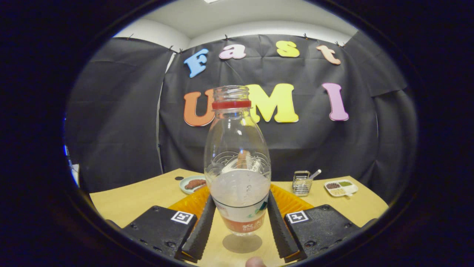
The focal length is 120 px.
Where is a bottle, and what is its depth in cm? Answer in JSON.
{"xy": [237, 169], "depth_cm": 9.0}
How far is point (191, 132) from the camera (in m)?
0.826
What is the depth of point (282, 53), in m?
0.670
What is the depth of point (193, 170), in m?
0.822
